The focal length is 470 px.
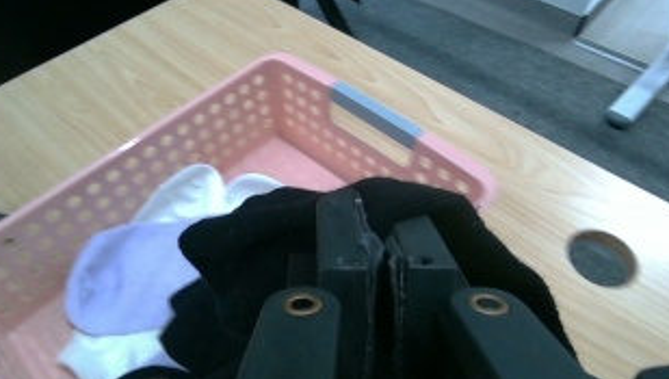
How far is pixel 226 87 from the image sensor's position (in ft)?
1.18

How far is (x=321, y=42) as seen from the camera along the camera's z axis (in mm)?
527

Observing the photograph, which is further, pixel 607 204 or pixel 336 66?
pixel 336 66

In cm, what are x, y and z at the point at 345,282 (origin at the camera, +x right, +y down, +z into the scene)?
(0.2, 1.5, 7.7)

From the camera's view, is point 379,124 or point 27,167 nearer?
point 379,124

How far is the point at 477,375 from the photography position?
0.199 ft

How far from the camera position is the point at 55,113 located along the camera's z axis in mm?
461

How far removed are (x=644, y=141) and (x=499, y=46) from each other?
0.52 metres

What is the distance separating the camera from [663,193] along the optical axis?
1173 millimetres

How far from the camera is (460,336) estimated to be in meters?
0.07

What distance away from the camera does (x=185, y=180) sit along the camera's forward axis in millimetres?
367

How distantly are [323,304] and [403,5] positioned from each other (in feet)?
5.79

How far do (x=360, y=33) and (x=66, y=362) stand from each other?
1463 millimetres

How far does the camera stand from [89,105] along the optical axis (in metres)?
0.47

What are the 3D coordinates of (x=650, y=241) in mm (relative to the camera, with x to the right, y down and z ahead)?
(242, 40, 363)

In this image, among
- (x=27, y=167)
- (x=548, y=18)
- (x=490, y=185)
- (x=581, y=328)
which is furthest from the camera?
(x=548, y=18)

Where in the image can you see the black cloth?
[483, 260]

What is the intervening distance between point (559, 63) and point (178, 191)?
4.692ft
